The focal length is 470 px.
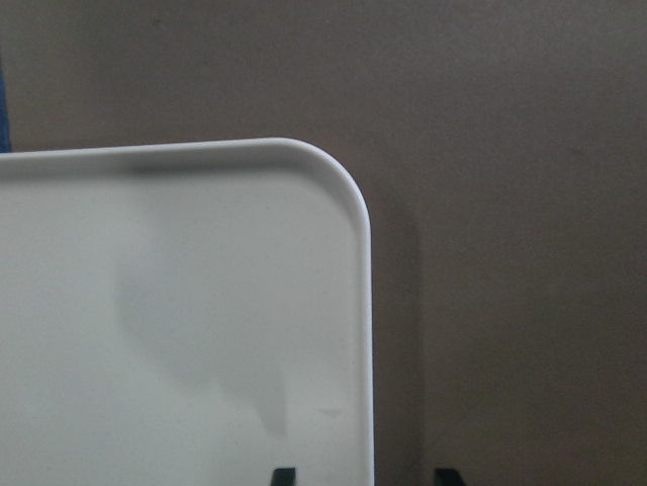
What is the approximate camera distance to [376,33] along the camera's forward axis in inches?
6.84

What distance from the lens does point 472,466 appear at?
177 millimetres

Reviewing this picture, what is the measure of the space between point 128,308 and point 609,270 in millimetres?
186

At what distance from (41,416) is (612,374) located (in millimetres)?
233

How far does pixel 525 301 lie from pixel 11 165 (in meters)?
0.214

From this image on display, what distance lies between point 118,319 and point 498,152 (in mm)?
166

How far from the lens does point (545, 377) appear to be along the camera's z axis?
170 mm

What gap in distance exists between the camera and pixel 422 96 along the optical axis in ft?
0.564

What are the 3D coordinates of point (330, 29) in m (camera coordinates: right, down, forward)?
(0.002, -0.080, 0.177)

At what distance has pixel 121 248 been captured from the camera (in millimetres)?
196

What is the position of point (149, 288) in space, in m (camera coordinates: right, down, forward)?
(-0.073, 0.019, 0.195)

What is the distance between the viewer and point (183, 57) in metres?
0.189

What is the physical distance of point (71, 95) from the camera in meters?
0.199

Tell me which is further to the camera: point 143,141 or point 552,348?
point 143,141

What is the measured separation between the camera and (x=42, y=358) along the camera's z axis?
8.09 inches

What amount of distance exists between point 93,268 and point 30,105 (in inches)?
3.03

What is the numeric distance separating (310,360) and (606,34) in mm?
157

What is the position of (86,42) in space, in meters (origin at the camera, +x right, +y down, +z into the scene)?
(-0.100, -0.084, 0.197)

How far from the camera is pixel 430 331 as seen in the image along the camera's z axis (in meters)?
0.177

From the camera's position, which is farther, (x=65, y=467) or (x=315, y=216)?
(x=65, y=467)

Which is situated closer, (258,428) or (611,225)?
(611,225)
